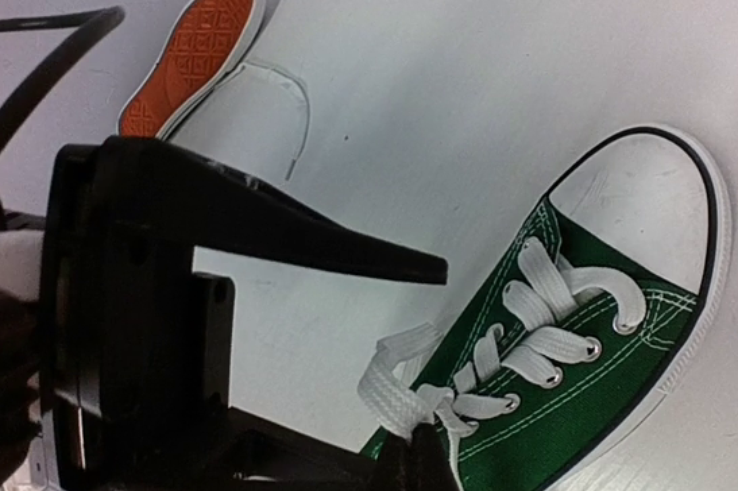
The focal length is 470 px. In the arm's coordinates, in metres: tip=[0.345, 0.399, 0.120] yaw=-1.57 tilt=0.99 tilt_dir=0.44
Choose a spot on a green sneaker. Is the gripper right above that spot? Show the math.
Green sneaker: pixel (587, 325)
Where the gripper would land: (540, 414)
Gap right in the image ≈ 0.021 m
Gap up in the image ≈ 0.031 m
Image right, in the arm's axes = (cos(yaw), sin(yaw)) = (cos(-1.57), sin(-1.57)) = (0.001, -1.000)
Image up, in the arm's axes = (-sin(yaw), cos(yaw)) = (1.000, 0.001)
Move = gap right · image right + gap up · image up = 0.021 · (0.001, -1.000) + 0.031 · (1.000, 0.001) = (0.031, -0.021) m
Target = tip + move = (0.345, 0.399) + (0.031, -0.021) = (0.376, 0.378) m
Length of the move = √(0.031² + (-0.021)²) = 0.037 m
Lined up (within 0.02 m)? 0.037 ≥ 0.02, so no
